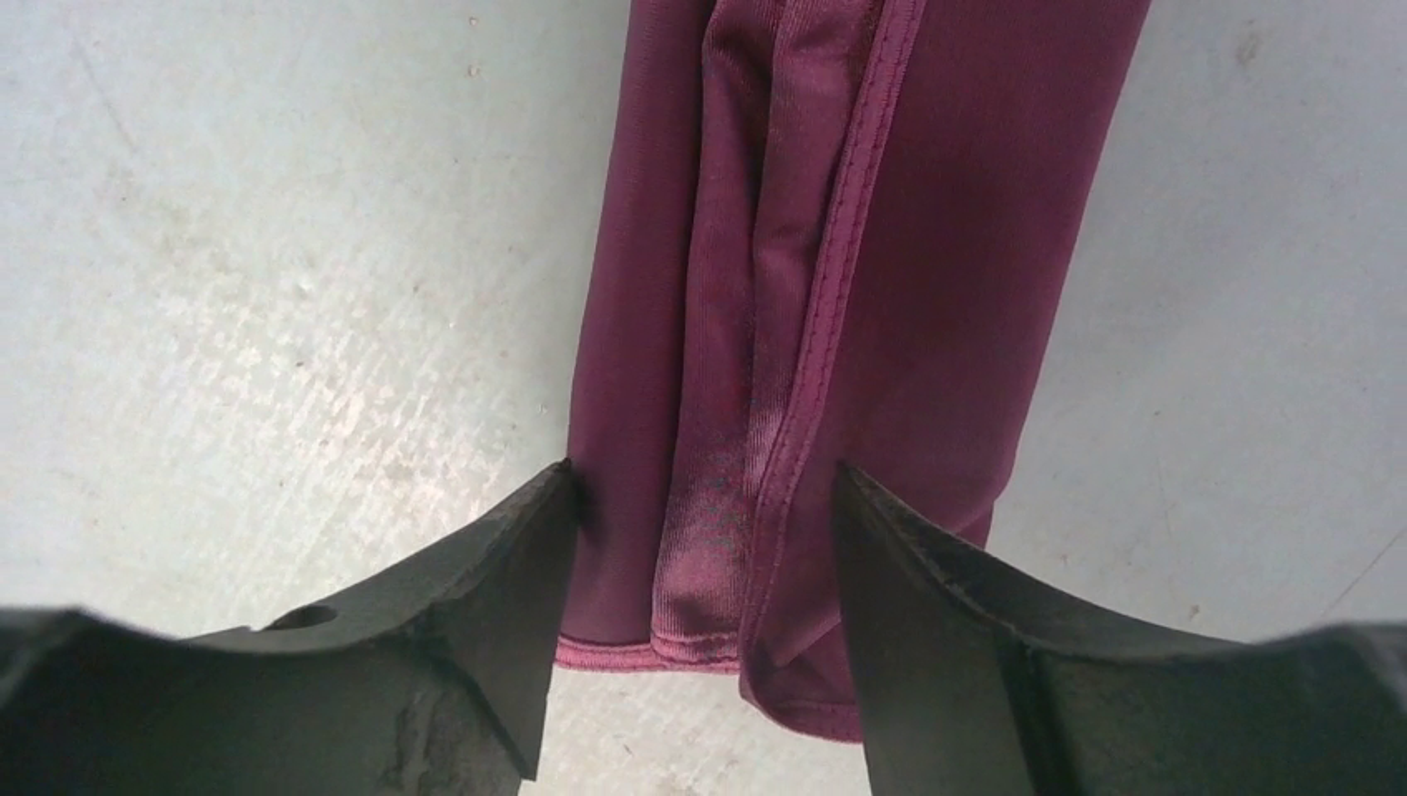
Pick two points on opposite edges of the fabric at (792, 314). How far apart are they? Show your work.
Physical size ≈ 8.9 cm
Edges: (596, 259), (1035, 383)
Size in the image = √((1035 − 596)² + (383 − 259)²) = 456 px
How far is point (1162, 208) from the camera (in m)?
0.151
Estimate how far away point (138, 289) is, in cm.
13.8
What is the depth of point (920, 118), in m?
0.119
